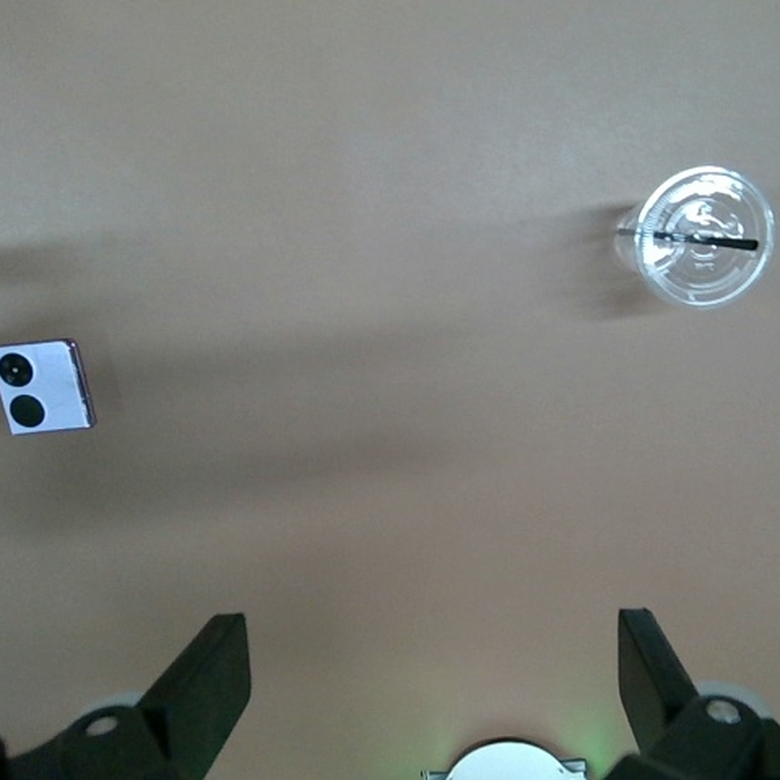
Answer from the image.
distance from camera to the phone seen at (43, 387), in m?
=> 0.577
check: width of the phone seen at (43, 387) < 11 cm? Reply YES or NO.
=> YES
